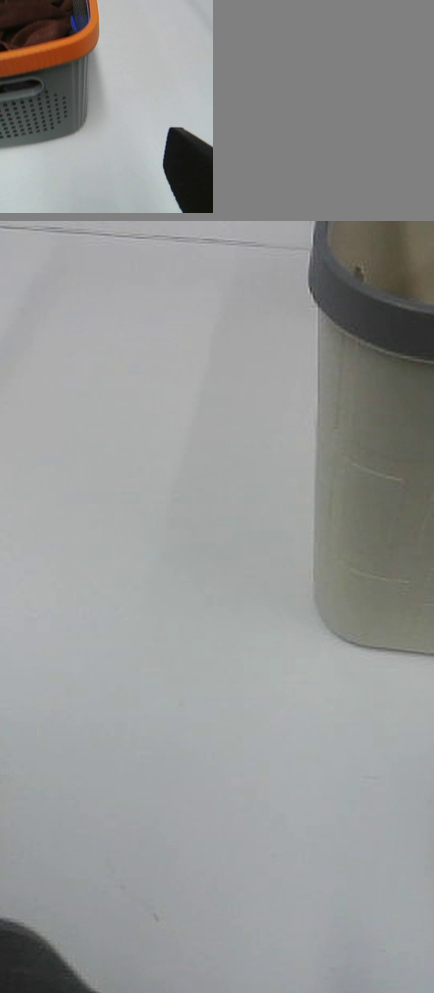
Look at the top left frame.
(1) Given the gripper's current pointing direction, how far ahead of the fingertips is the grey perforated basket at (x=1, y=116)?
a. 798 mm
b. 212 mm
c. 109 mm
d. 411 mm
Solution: b. 212 mm
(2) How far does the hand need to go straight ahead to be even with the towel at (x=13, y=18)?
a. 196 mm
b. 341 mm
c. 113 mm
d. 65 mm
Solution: b. 341 mm
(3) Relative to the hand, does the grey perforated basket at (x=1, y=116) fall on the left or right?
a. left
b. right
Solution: a. left
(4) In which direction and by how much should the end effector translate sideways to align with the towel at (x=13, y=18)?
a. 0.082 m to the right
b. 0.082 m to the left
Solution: b. 0.082 m to the left
